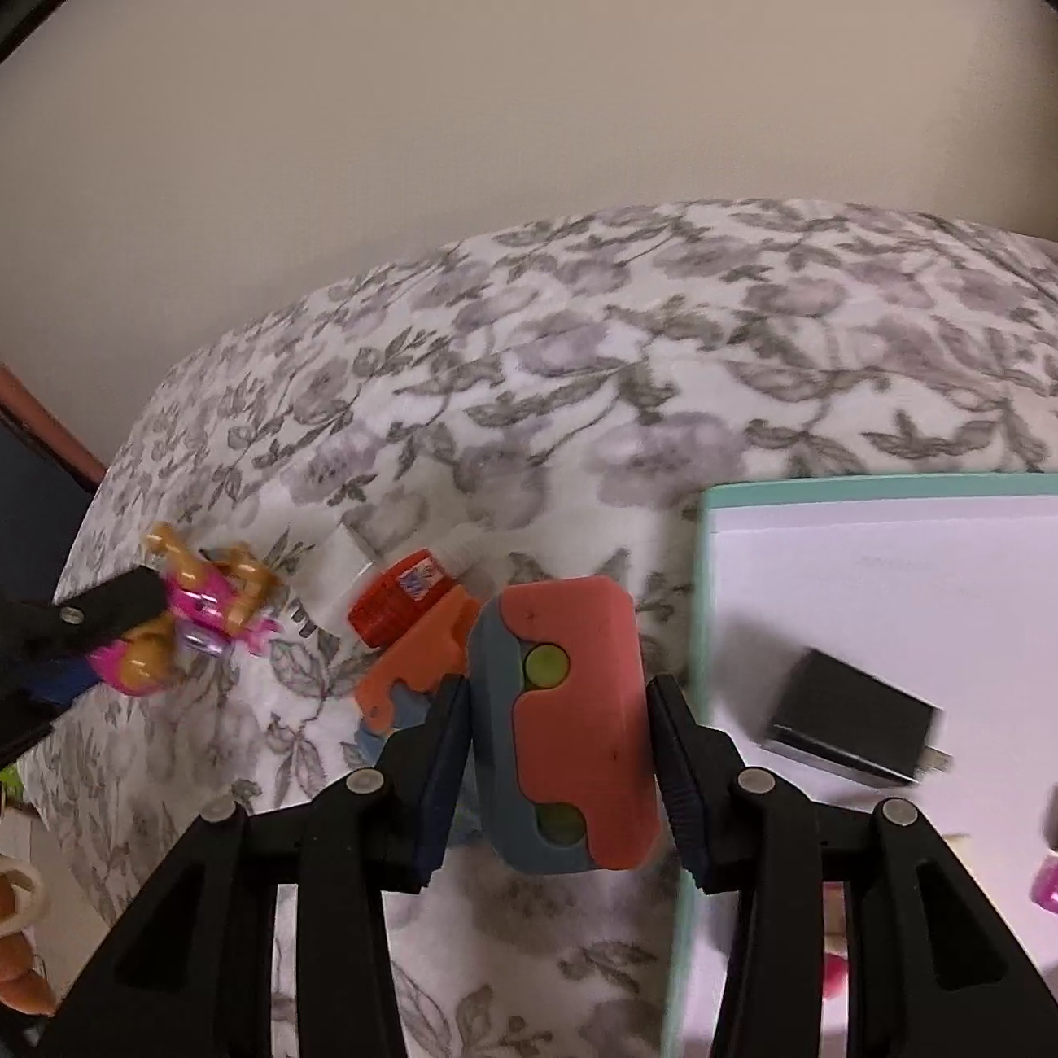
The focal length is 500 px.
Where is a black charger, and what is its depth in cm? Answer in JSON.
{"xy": [850, 721], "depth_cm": 11.8}
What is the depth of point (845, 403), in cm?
20.6
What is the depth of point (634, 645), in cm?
11.3
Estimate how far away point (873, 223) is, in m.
0.263
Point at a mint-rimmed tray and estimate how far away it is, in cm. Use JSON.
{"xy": [699, 619], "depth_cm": 15.9}
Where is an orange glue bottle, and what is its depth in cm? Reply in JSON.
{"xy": [406, 591], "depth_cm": 21.4}
